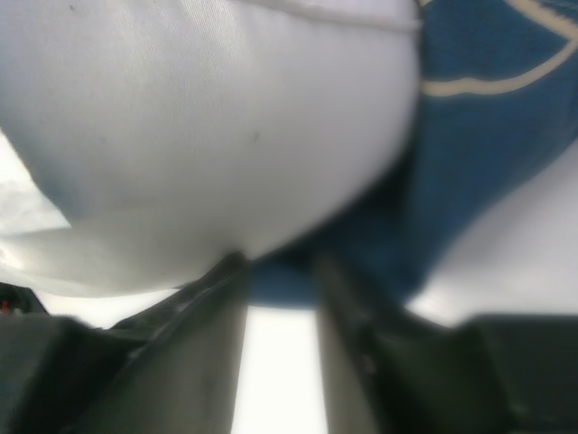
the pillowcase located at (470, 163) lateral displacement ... right 3 in
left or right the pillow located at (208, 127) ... left
